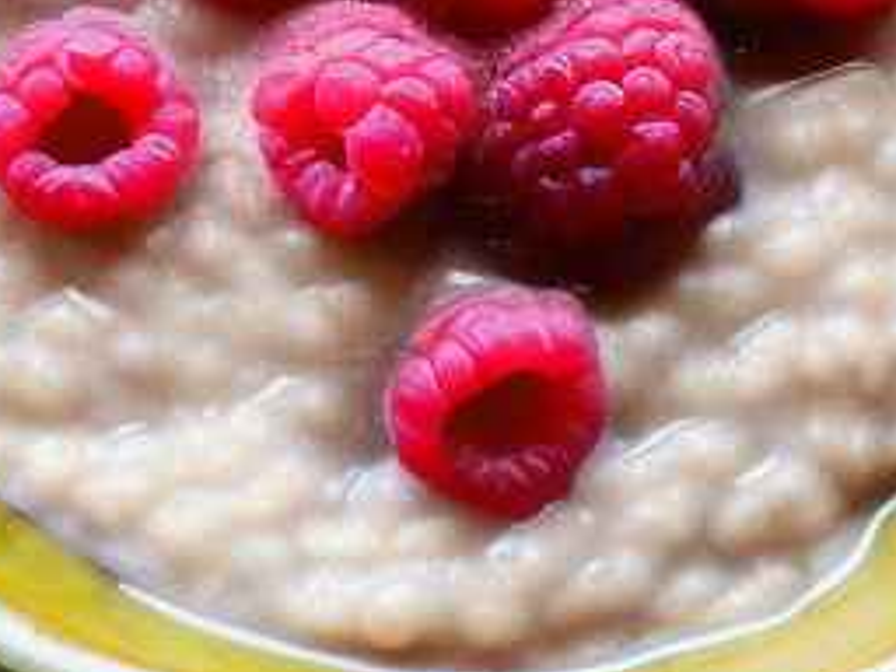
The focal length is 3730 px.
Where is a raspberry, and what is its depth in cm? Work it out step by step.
Position in the image: (603, 124)
Endpoints: (516, 236), (694, 15)
Apparent size = √((694 − 516)² + (236 − 15)²) = 284 px
Real size ≈ 2.2 cm
Distance from the camera = focal length × real size / apparent size = 3730 × 2.2 / 284 = 28.9 cm
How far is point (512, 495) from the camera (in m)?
0.293
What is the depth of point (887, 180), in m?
0.306
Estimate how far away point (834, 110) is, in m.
0.306
